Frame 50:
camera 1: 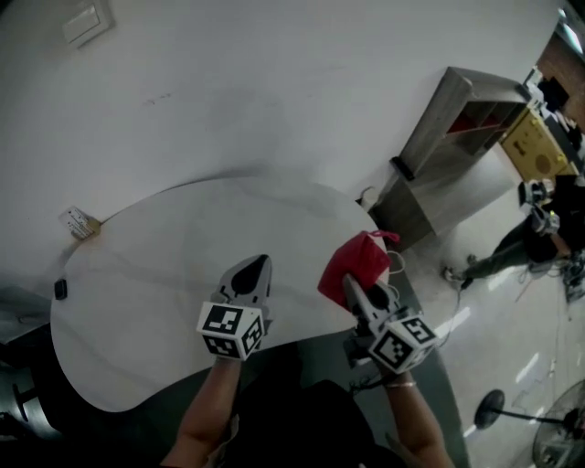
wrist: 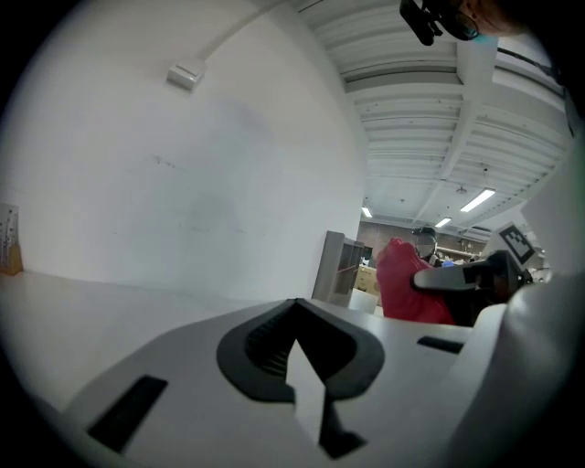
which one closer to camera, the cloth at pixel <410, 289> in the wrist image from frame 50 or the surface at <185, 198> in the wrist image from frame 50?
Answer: The cloth at pixel <410, 289> in the wrist image from frame 50.
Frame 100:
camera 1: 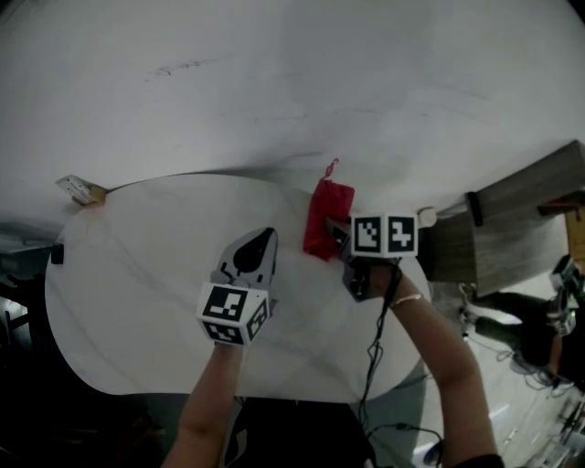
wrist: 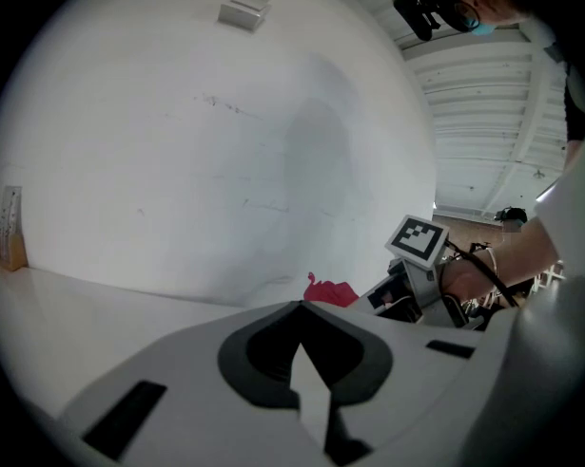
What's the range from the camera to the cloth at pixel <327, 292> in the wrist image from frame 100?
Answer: About 24.2 centimetres.
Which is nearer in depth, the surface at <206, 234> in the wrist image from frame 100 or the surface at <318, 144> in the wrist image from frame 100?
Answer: The surface at <206, 234> in the wrist image from frame 100.
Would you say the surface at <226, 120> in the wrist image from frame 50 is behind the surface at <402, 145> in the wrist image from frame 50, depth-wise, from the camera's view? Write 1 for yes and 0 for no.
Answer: 0
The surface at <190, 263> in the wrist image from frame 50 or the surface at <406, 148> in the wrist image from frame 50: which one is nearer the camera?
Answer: The surface at <190, 263> in the wrist image from frame 50.
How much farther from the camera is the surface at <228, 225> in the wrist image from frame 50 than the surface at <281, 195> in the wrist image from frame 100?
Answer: 15.6 centimetres.
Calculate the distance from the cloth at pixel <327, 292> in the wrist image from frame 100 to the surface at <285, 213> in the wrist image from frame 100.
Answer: About 16.4 centimetres.
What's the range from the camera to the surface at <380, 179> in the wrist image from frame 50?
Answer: About 245.5 centimetres.
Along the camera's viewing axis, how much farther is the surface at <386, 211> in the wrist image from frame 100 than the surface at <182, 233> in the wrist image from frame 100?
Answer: About 29.8 centimetres.
